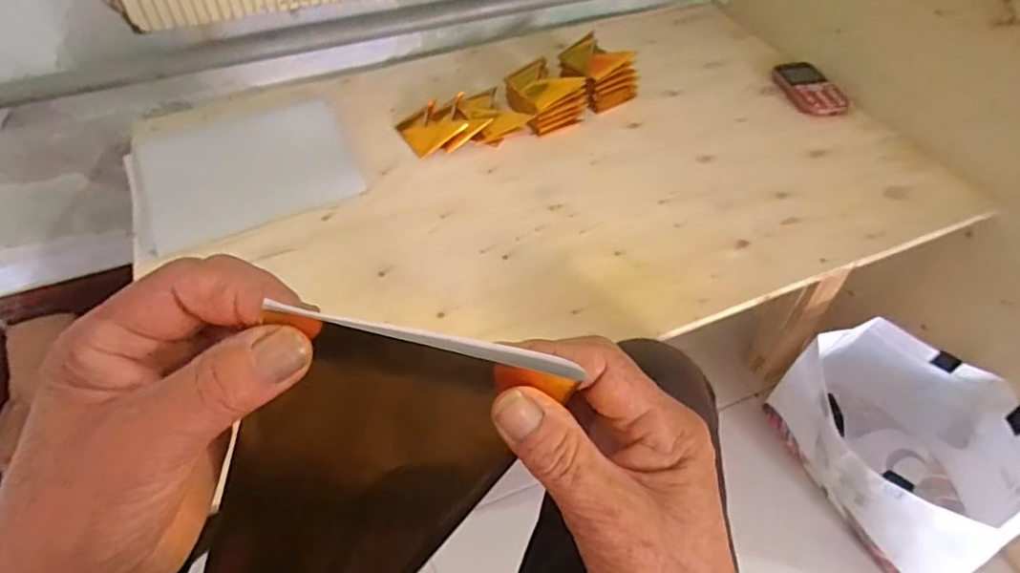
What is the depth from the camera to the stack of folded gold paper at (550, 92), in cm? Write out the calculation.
Edges: (505, 96), (587, 96)
Physical span across the view ≈ 11.7 cm
Span in pixels = 587 - 505 = 82 px
Focal length ≈ 590 px
Depth = focal length * physical span / span in pixels = 590 * 11.7 / 82 = 84.2 cm
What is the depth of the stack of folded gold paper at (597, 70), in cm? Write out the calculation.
Edges: (577, 41), (628, 101)
Physical span across the view ≈ 11.9 cm
Span in pixels = sqrt((628 - 577)^2 + (101 - 41)^2) = 79 px
Depth = focal length * physical span / span in pixels = 590 * 11.9 / 79 = 88.9 cm
